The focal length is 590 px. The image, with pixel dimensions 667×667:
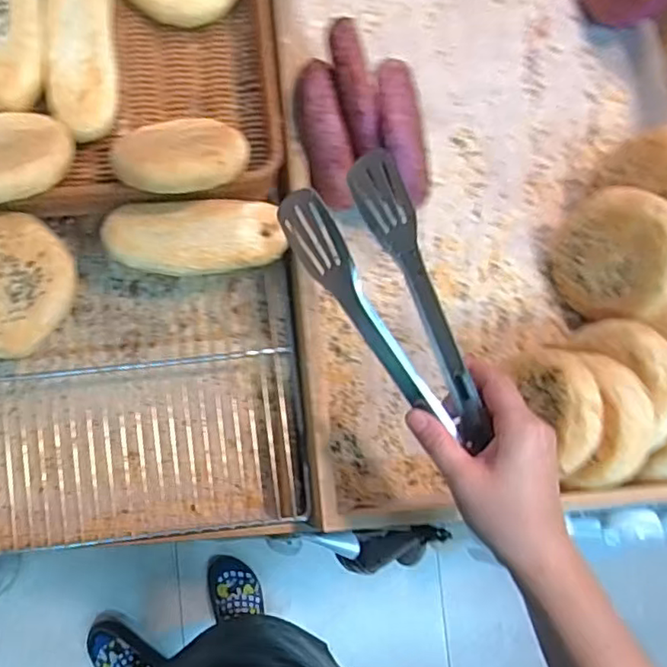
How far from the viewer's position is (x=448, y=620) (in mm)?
1343

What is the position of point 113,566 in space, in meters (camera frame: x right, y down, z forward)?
(-0.497, 0.526, 1.203)

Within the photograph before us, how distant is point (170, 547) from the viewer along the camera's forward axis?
124.3cm

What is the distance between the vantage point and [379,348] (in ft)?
1.305

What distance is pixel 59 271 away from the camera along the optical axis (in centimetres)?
47.6

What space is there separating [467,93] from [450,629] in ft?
3.755

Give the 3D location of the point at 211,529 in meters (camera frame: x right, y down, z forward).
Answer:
(-0.106, 0.170, 0.477)

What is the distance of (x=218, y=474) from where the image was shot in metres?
0.543

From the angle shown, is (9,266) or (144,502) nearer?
(9,266)

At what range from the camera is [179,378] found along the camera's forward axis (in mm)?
551

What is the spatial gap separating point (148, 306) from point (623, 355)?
1.390 feet

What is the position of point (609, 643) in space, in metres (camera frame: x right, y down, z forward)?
(0.160, 0.184, 0.347)

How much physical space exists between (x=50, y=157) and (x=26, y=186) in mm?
30

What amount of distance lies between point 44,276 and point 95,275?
105mm

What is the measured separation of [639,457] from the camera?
0.507m

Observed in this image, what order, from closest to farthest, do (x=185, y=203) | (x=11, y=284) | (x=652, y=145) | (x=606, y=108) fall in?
1. (x=11, y=284)
2. (x=185, y=203)
3. (x=652, y=145)
4. (x=606, y=108)

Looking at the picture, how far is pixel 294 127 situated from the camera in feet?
1.796

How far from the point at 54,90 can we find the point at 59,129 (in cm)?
3.9

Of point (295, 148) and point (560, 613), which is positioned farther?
point (295, 148)

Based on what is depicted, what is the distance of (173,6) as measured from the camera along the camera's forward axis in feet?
1.839

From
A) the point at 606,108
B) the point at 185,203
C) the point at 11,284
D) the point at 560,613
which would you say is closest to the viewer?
the point at 560,613

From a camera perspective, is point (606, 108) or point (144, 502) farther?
point (606, 108)

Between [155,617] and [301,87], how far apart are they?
1.146m
